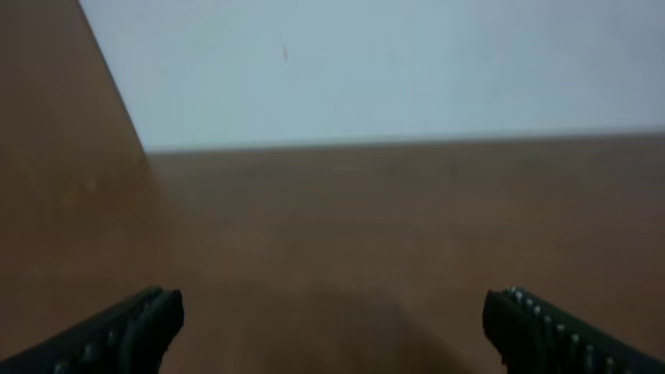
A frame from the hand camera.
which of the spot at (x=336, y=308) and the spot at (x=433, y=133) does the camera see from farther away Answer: the spot at (x=433, y=133)
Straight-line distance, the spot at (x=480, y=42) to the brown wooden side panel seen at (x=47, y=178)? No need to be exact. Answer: 71 centimetres
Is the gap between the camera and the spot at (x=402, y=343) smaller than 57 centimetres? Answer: yes
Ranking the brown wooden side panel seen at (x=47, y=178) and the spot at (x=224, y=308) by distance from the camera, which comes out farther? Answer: the brown wooden side panel seen at (x=47, y=178)
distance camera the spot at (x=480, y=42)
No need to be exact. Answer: 51 centimetres
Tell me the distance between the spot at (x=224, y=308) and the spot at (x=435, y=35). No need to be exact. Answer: 47 centimetres
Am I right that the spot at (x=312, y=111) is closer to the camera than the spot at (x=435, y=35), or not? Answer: no
